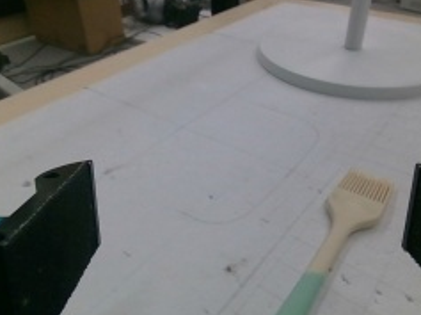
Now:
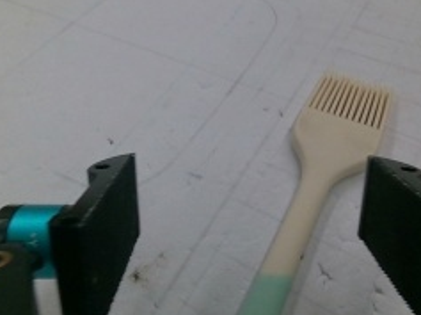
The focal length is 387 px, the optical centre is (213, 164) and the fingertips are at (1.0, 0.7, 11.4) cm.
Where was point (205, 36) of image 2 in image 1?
[270, 142]
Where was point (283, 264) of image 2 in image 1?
[319, 267]
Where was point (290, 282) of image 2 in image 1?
[322, 279]
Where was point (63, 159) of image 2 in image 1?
[181, 203]
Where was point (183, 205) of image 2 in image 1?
[257, 235]
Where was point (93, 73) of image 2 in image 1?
[198, 157]
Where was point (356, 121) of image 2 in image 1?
[368, 198]
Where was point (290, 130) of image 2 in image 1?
[325, 201]
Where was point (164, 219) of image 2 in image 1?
[245, 241]
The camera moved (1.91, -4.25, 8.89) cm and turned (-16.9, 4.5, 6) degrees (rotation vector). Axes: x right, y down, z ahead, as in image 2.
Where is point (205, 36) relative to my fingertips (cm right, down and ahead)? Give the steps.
In image 1: (270, 142)
Lens distortion: small
With the camera's turn undone = (270, 142) rotated by (16.9, -4.5, -6) degrees = (233, 18)
Disparity in x = 233 - 205 = 28 px
Pixels from centre = 233 - 213 = 20 px
Depth = (focal length · move right - pixels from centre · move ahead) / disparity = (387 · 1.91 - 20 · 8.89) / 28 = (739.17 - 177.8) / 28 = 561.37 / 28 = 20.0 cm
Right of the camera = (x - centre x) · depth / focal length = (205 - 213) · 20.0 / 387 = -0.4 cm
Down from the camera = (y - centre y) · depth / focal length = (36 - 164) · 20.0 / 387 = -6.6 cm
From the fingertips = (right, down, depth) - fingertips = (-0.4, -6.6, 20.0) - (1.0, 0.7, 11.4) = (-1.4, -7.3, 8.6) cm
Between the fingers? no
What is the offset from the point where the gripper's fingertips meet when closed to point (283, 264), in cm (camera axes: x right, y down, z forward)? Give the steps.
In image 1: (319, 267)
Lens distortion: small
With the camera's turn undone = (319, 267) rotated by (16.9, -4.5, -6) degrees = (288, 140)
Disparity in y = 140 - 264 = -124 px
Pixels from centre = 140 - 164 = -24 px
Depth = (focal length · move down - pixels from centre · move ahead) / disparity = (387 · (-4.25) - (-24) · 8.89) / (-124) = (-1644.75 - (-213.36)) / (-124) = -1431.39 / (-124) = 11.5 cm
Right of the camera = (x - centre x) · depth / focal length = (283 - 213) · 11.5 / 387 = 2.1 cm
Down from the camera = (y - centre y) · depth / focal length = (264 - 164) · 11.5 / 387 = 3.0 cm
From the fingertips = (right, down, depth) - fingertips = (2.1, 3.0, 11.5) - (1.0, 0.7, 11.4) = (1.1, 2.3, 0.1) cm
Between the fingers? no
